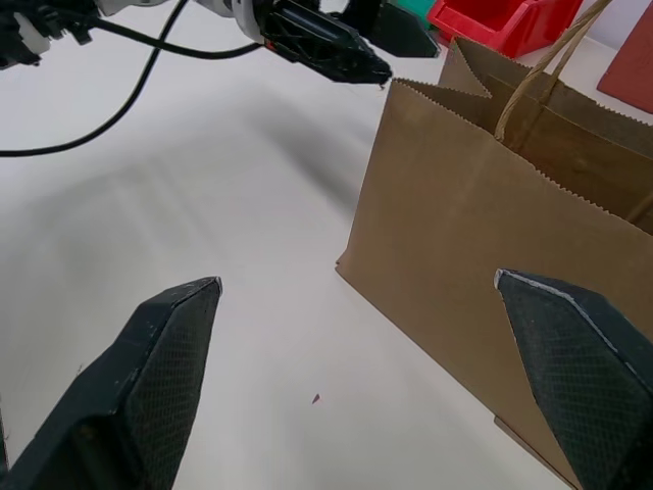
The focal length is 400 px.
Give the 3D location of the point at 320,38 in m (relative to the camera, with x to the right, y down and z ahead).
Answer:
(0.000, -0.112, 0.217)

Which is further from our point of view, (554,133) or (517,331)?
(554,133)

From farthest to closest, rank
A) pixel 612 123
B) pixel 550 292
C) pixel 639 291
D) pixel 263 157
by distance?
pixel 263 157
pixel 612 123
pixel 639 291
pixel 550 292

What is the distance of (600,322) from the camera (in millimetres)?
68

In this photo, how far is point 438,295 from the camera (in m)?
0.236

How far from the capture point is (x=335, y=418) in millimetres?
239

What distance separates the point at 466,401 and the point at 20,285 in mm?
311

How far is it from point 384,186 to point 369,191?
0.013 m

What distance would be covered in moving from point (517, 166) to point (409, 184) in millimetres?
59

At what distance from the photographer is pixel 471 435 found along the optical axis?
0.782ft

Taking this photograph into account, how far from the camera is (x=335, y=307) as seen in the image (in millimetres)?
287

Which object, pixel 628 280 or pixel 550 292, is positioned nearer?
pixel 550 292

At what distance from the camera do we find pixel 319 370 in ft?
0.845

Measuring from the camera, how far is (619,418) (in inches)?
2.42

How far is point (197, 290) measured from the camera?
0.087 meters

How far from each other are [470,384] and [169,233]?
0.243 meters

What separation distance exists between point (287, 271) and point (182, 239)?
0.285 ft

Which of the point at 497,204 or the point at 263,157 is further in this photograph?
the point at 263,157

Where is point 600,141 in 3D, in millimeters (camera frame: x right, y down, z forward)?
(167, -62, 239)

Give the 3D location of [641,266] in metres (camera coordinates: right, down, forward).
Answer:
(0.116, 0.008, 0.144)

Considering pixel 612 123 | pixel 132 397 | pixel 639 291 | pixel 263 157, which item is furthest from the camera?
pixel 263 157

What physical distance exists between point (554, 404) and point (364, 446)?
6.95 inches

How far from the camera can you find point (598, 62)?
568 millimetres
